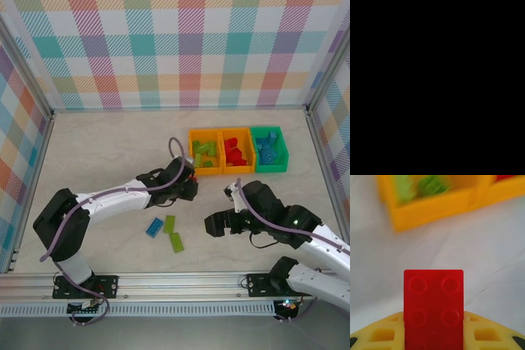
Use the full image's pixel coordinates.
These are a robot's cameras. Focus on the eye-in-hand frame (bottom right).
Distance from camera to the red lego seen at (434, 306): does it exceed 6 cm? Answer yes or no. yes
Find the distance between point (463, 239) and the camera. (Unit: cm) 22.3
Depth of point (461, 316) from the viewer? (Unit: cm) 7.7
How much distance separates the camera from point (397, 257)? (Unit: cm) 18.9
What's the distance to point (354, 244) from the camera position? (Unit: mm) 176
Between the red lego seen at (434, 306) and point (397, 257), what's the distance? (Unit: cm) 12.6
